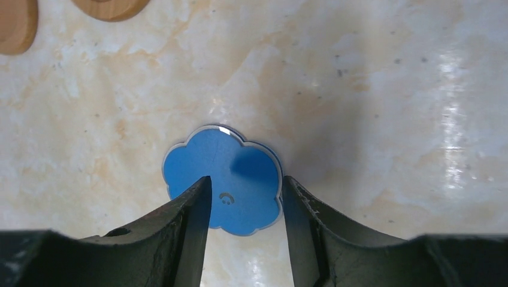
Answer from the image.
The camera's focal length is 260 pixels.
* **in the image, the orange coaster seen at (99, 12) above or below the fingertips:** Above.
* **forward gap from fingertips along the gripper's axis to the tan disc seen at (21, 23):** 4.6 inches.
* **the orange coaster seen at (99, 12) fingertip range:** 5.7 inches.
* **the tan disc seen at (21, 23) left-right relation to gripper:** Left.
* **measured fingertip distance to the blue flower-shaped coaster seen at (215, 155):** 1.2 inches.
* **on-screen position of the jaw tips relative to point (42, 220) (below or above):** Above.
